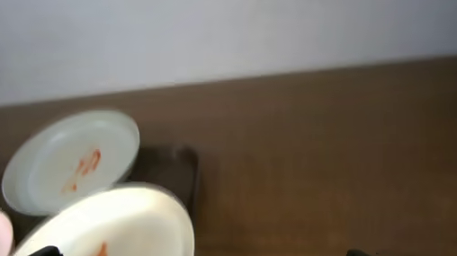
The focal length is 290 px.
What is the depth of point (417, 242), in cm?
24.4
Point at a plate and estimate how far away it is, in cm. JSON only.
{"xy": [68, 164], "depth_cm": 40.5}
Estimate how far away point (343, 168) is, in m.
0.332
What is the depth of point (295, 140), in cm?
39.1
